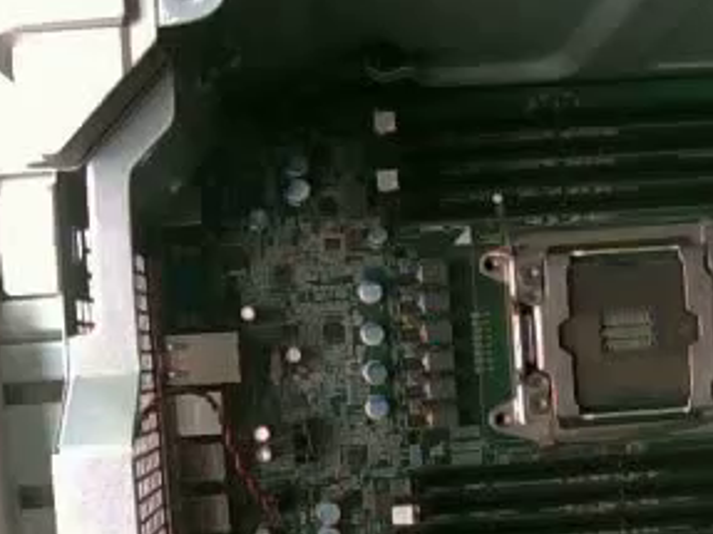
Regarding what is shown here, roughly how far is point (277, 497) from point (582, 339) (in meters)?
0.123

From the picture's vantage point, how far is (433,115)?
0.357 metres

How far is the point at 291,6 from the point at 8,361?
180 mm

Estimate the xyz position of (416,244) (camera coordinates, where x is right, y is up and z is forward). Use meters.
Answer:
(0.021, 0.008, 0.355)

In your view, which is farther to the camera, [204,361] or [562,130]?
[562,130]

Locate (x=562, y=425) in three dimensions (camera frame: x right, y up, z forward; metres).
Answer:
(0.074, -0.057, 0.347)

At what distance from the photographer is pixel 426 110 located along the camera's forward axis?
14.06 inches

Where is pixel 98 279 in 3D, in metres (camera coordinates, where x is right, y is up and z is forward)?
(-0.058, -0.003, 0.219)

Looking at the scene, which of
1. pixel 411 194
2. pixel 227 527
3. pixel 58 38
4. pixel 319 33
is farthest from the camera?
pixel 411 194

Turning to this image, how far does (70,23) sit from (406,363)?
7.14 inches

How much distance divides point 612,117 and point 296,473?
0.562ft

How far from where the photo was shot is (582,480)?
346 mm

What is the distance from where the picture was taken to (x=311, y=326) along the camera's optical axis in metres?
0.352

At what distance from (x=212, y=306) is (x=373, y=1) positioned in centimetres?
12.6

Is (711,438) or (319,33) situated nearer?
(319,33)

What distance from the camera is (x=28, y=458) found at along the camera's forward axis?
1.197 feet

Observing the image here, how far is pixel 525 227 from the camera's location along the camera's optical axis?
0.356 metres

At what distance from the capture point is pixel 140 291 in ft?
0.754

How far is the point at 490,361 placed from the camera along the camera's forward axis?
0.351 meters

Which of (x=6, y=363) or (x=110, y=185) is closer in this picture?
(x=110, y=185)

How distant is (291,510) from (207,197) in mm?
117

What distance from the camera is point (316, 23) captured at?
0.296 meters

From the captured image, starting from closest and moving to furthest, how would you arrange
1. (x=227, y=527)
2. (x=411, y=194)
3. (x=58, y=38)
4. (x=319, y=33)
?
(x=58, y=38) < (x=319, y=33) < (x=227, y=527) < (x=411, y=194)
